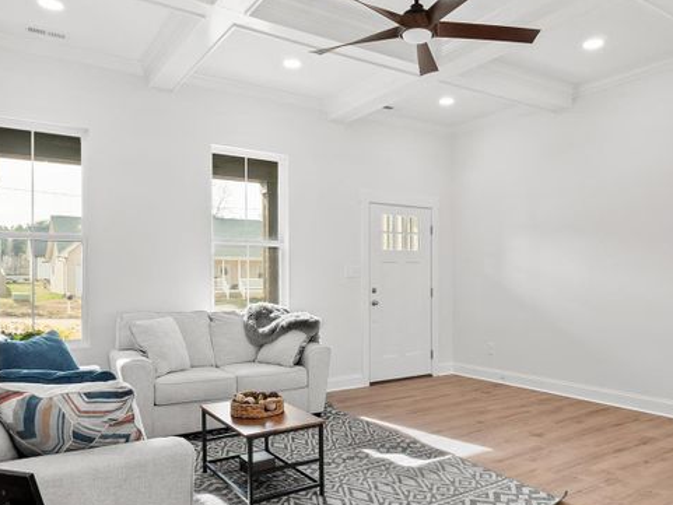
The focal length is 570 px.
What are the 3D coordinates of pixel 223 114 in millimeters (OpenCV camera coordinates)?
(-996, -1248, 5338)

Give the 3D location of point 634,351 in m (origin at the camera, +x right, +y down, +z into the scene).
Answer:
(2.62, 0.87, 4.68)

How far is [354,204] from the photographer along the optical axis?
595 cm

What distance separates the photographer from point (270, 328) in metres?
4.86

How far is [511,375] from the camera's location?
5.81 metres

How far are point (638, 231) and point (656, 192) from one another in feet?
1.19

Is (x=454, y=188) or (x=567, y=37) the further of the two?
(x=454, y=188)

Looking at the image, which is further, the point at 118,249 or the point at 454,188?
the point at 454,188

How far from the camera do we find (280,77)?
5147 mm

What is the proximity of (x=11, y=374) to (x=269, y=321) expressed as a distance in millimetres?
2673

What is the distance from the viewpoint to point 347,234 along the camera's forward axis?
19.3 feet

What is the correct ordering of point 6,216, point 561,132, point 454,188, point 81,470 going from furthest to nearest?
point 454,188 > point 561,132 > point 6,216 > point 81,470

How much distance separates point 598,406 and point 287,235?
328 centimetres

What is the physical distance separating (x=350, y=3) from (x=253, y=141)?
1998 mm

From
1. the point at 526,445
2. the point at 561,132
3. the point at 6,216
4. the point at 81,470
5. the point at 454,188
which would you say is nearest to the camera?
the point at 81,470

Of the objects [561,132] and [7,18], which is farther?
[561,132]

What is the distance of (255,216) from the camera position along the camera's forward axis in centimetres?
557

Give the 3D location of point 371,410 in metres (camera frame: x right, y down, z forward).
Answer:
(0.32, 1.37, 4.86)

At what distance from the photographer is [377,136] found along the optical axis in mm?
6162

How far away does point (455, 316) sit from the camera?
659cm

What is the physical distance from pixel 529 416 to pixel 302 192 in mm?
2964

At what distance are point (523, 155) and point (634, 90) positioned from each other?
4.24 ft

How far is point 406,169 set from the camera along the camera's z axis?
20.8 ft
